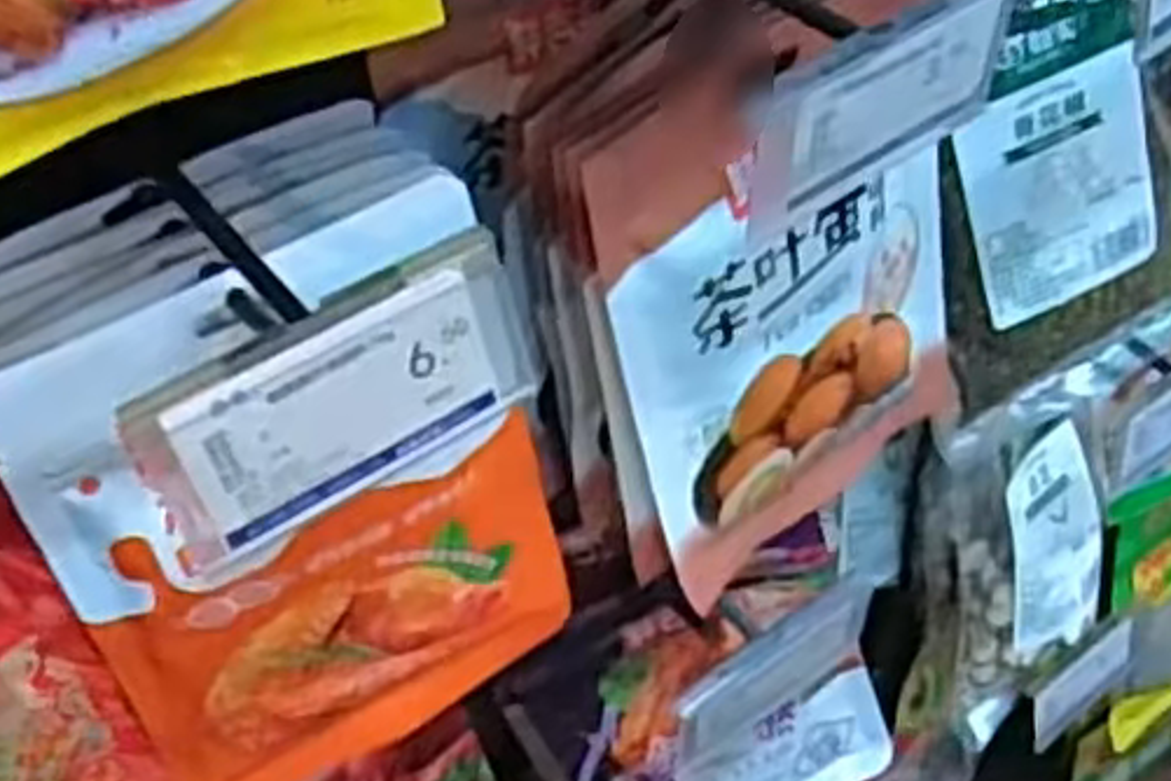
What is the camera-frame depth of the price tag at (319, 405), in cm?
30.1
